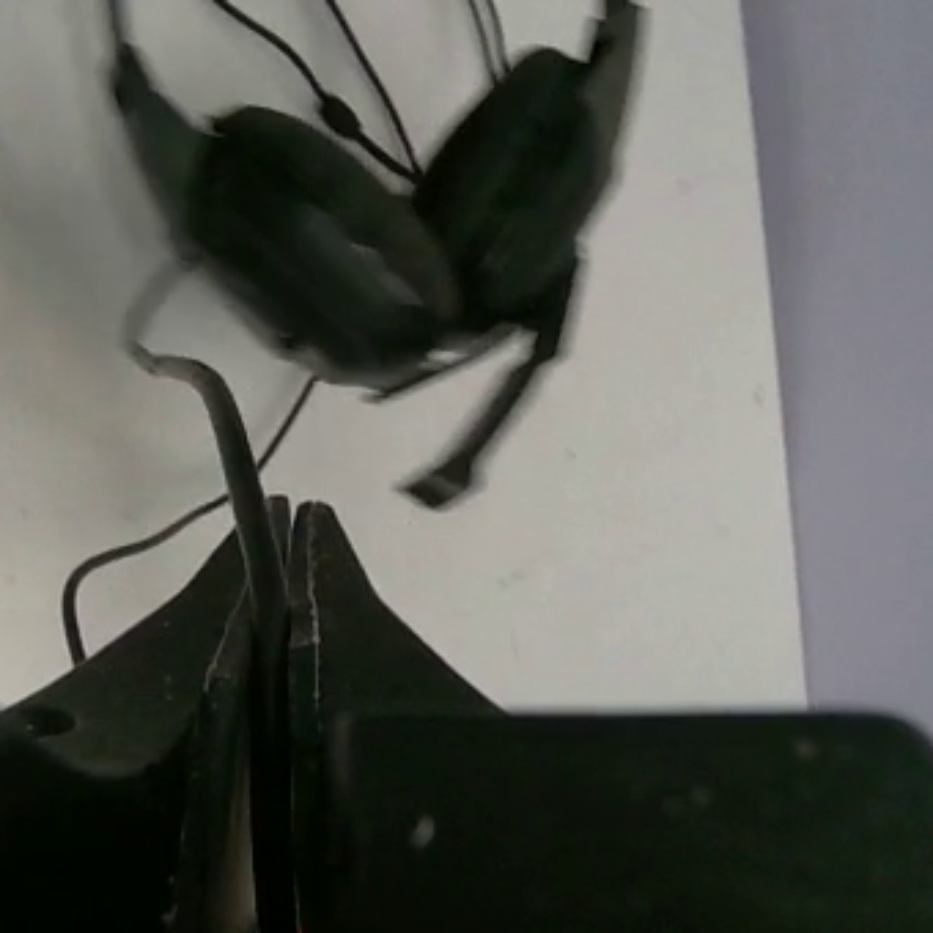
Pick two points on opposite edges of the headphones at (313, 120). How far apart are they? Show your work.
True span ≈ 14.4 cm
Endpoints: (122, 120), (624, 120)
Span in pixels = 624 − 122 = 502 px
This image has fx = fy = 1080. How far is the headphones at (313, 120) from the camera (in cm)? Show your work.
Depth = focal length × true span / span in pixels = 1080 × 14.4 / 502 = 31.0 cm
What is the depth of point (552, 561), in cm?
52.4
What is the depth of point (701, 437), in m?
0.588
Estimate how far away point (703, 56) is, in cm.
58.1
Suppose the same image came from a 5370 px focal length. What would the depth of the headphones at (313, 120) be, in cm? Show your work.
Depth = focal length × true span / span in pixels = 5370 × 14.4 / 502 = 154.0 cm
